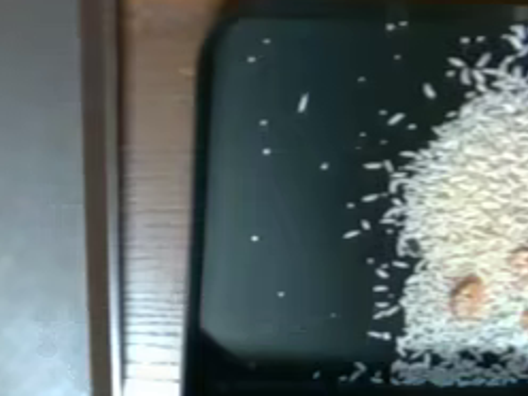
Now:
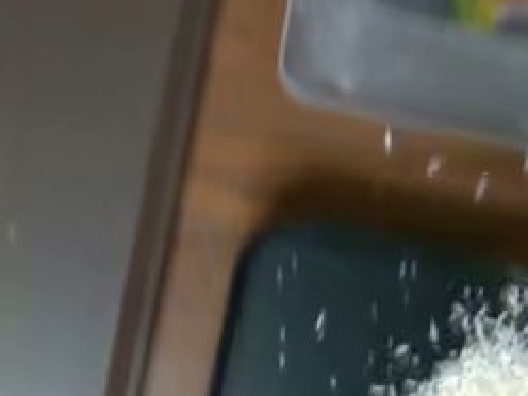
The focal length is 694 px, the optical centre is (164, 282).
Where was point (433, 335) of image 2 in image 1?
[428, 98]
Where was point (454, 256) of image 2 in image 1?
[449, 1]
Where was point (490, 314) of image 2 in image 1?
[491, 63]
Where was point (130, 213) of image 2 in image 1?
[71, 19]
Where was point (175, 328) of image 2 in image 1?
[147, 141]
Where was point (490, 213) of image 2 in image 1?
out of view
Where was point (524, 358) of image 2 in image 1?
out of view
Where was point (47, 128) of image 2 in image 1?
out of view
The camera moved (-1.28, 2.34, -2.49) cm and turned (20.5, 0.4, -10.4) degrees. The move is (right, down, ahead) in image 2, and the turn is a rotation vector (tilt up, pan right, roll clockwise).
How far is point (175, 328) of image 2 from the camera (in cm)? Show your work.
In image 1: (147, 141)
Lens distortion: small
Without the rotation = (147, 141) rotated by (-20.5, -0.4, 10.4) degrees = (145, 390)
Disparity in y = 390 - 328 = 62 px
Pixels from centre = 390 - 282 = 108 px
Depth = (focal length · move down - pixels from centre · move ahead) / disparity = (694 · 2.34 - 108 · (-2.49)) / 62 = (1623.96 - (-268.92)) / 62 = 1892.88 / 62 = 30.5 cm
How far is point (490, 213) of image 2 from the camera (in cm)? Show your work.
In image 1: out of view, so can't triangulate
Depth by eye ≈ 30.8 cm
